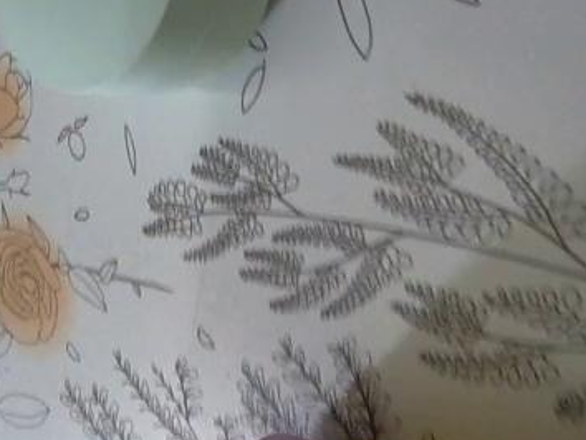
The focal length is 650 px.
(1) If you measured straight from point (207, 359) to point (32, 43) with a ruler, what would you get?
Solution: 5.8 cm
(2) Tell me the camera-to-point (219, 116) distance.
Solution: 10.4 cm
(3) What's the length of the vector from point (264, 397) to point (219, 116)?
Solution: 4.7 cm
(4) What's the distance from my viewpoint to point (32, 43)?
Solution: 8.9 cm
